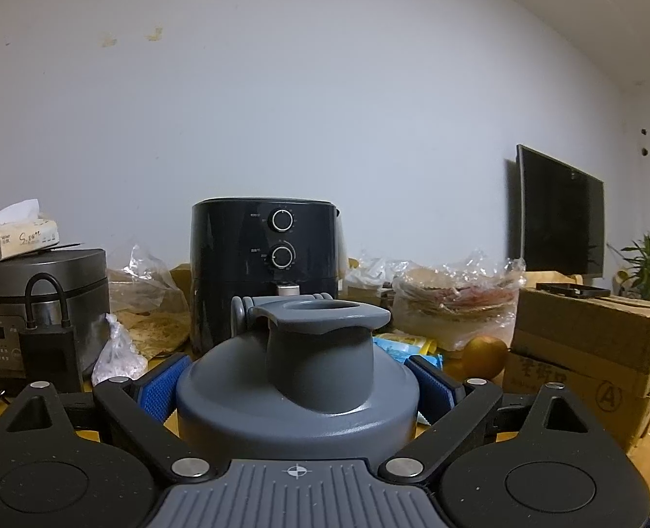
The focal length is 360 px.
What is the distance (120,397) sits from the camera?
0.084m

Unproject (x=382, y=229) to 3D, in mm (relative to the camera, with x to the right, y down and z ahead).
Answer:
(188, -114, 1174)

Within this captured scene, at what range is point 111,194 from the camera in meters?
0.837

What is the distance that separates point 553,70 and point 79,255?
235.7cm

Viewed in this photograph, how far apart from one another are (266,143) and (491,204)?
94.6 cm

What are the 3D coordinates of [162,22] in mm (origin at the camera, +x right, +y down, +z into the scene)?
(-468, -737, 829)

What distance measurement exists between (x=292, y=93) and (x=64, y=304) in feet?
2.953

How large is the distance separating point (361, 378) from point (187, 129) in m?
0.980

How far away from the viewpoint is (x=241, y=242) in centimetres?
55.3

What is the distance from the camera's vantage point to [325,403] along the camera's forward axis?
94 mm

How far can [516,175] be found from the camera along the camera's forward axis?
1441 mm

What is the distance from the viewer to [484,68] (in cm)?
133.5

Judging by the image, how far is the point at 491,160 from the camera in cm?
136.5

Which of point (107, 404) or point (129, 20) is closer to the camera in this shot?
point (107, 404)

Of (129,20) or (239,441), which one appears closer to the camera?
(239,441)

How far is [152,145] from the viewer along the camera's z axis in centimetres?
87.0

